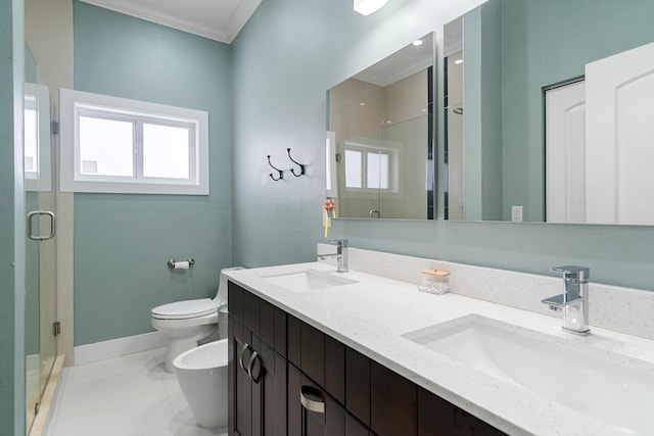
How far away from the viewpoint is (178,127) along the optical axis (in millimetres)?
3018

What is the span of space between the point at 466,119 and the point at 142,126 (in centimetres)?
279

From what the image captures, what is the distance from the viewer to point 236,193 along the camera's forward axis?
306 centimetres

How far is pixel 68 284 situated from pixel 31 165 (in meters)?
1.15

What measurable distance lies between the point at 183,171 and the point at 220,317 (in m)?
1.47

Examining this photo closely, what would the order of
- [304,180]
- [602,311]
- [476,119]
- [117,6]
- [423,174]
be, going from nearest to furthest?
[602,311] < [476,119] < [423,174] < [304,180] < [117,6]

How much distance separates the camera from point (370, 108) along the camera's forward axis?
152 centimetres

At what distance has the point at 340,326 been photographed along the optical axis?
0.77 m

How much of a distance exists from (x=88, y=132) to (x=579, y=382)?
3.33 meters

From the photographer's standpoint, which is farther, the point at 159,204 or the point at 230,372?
the point at 159,204

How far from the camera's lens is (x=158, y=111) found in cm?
281

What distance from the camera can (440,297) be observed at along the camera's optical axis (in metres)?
1.05

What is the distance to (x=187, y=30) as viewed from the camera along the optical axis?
2.92 metres

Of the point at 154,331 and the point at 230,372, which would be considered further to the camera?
the point at 154,331

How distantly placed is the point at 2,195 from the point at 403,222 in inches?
49.8

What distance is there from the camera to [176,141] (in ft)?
9.94

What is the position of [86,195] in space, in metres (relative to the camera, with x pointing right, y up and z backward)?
(-1.88, 0.18, -2.53)

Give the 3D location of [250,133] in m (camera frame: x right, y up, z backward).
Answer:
(-0.65, 0.72, -2.74)

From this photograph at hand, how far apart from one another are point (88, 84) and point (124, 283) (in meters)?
1.60

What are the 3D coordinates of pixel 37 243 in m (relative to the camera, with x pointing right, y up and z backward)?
(-1.73, -0.15, -1.93)

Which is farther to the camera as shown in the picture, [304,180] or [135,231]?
[135,231]

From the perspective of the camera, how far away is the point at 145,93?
2752 millimetres

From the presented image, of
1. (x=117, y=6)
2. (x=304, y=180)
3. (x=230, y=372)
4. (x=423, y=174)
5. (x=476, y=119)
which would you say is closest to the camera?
(x=476, y=119)
